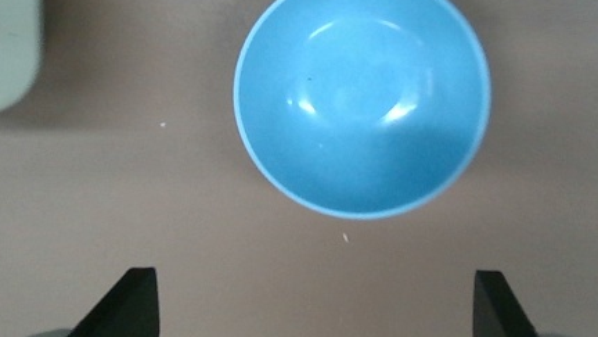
Tell me how much farther the gripper must advance to line up with the blue bowl at (363, 94). (Unit: centimetres)
Answer: About 16.8 cm
Before approaching the blue bowl at (363, 94), how far must I move horizontally and vertically to be lined up? (Unit: centimetres)
Answer: Right: 1.9 cm, then up: 5.0 cm
